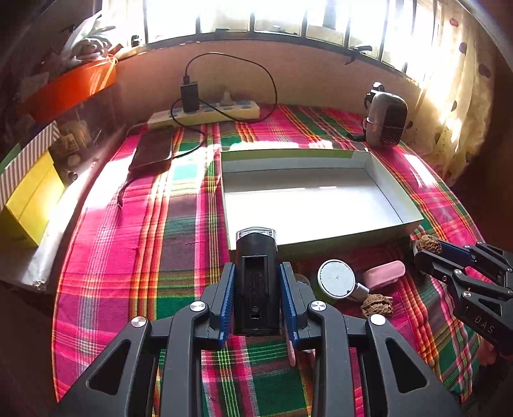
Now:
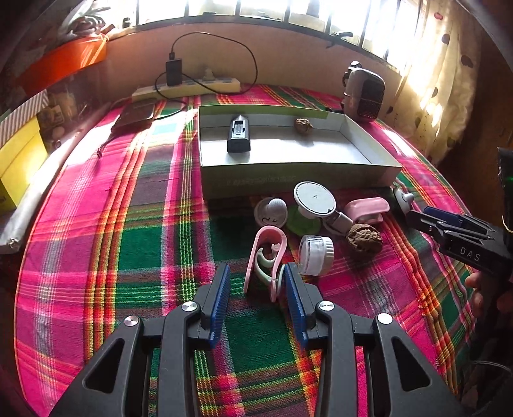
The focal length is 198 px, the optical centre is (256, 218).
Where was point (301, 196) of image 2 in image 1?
[324, 280]
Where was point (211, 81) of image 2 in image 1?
[229, 106]
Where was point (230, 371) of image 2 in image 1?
[256, 415]
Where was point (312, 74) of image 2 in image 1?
[332, 92]
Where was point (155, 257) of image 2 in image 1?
hidden
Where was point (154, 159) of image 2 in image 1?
[177, 214]
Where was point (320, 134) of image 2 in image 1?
[344, 176]
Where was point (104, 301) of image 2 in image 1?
hidden
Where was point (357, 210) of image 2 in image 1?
[374, 279]
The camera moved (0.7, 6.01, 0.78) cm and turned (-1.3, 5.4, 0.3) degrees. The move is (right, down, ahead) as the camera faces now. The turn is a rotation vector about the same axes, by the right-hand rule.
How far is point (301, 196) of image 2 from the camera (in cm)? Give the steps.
In image 1: (324, 280)
Lens distortion: too large to triangulate
Depth: about 13.9 cm
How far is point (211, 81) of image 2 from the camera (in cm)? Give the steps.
In image 1: (229, 106)
Lens distortion: too large to triangulate
Depth: about 38.0 cm
